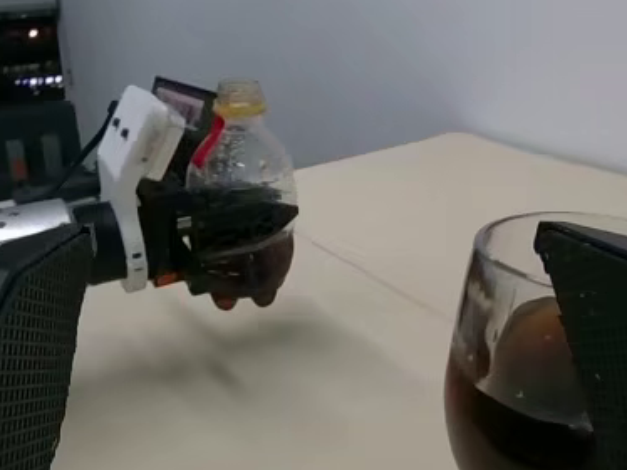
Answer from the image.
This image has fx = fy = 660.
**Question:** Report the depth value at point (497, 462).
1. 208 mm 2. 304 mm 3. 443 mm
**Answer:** 1. 208 mm

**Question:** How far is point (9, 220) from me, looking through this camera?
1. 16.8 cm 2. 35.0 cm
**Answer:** 2. 35.0 cm

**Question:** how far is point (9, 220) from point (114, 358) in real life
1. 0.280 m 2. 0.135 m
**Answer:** 2. 0.135 m

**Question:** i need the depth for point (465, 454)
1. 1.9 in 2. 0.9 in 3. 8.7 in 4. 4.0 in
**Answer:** 3. 8.7 in

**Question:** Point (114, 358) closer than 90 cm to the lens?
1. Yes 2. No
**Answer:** 1. Yes

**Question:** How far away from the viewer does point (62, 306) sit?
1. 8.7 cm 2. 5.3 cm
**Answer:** 1. 8.7 cm

